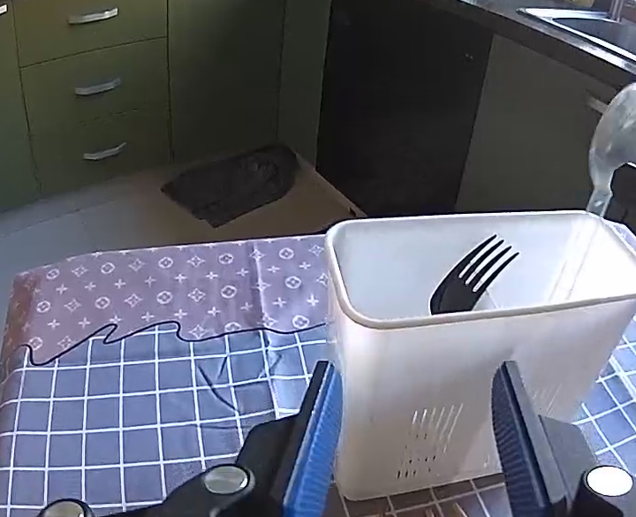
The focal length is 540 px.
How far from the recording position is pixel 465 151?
1180 mm

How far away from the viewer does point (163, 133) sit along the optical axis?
1739 mm

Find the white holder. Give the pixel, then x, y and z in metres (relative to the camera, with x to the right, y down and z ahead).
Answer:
[481,322], at (0.061, 0.024, 0.198)

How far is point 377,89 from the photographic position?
139.1 cm

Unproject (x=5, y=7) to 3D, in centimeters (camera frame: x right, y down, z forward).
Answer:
(-89.1, -66.1, 120.0)

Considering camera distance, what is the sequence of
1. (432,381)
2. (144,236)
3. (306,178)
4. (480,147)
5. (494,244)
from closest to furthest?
(432,381), (494,244), (480,147), (144,236), (306,178)

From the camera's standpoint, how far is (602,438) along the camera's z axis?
32.5 centimetres

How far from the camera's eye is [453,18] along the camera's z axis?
1.070 m

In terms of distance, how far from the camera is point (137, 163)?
175.5 cm

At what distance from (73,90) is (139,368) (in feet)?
4.574

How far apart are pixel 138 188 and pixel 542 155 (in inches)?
53.42

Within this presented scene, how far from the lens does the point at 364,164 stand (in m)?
1.576

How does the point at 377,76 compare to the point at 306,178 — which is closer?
the point at 377,76

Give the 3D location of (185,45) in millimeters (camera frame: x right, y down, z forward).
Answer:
(-437, -655, 1584)

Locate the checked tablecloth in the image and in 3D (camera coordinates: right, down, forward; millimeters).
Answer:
(137, 401), at (-124, 95, 346)

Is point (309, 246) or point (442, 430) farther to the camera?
point (309, 246)

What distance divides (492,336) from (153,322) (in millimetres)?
278

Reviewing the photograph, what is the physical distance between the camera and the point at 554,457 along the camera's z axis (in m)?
0.083

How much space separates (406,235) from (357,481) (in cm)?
13.6
